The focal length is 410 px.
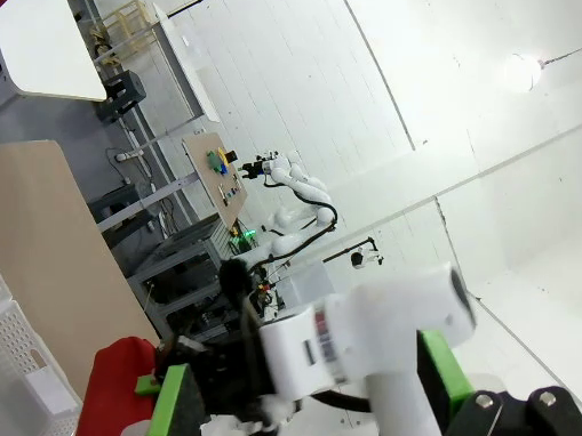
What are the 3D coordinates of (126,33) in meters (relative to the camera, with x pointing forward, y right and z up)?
(4.064, -1.817, 2.077)

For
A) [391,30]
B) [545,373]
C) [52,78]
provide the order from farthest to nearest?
[391,30] → [545,373] → [52,78]

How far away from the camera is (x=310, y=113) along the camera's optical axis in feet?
13.40

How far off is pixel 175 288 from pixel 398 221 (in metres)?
2.47

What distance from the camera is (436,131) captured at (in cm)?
402.4

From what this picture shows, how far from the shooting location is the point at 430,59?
3825 mm

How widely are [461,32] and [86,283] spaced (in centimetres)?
412.3

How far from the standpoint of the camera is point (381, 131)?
160.48 inches

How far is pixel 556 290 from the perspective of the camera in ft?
11.78

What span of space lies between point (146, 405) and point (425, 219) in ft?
13.77

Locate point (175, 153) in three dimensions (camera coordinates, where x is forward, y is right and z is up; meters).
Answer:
(4.371, -1.256, 0.713)

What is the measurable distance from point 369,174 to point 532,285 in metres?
2.14

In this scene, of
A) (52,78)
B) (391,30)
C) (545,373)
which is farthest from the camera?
(391,30)

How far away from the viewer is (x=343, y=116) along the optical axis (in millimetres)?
4070

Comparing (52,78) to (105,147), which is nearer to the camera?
(52,78)

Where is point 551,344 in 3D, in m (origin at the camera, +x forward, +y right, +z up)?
(3.036, 2.310, -1.084)

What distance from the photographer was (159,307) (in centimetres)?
276.2

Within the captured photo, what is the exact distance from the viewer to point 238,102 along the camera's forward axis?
410.4 centimetres

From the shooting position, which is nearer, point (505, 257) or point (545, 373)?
point (545, 373)

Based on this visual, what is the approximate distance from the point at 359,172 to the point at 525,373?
8.253 ft

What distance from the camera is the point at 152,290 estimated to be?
290.4 centimetres

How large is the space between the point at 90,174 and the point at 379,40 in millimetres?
2956

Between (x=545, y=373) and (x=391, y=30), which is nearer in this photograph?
(x=545, y=373)
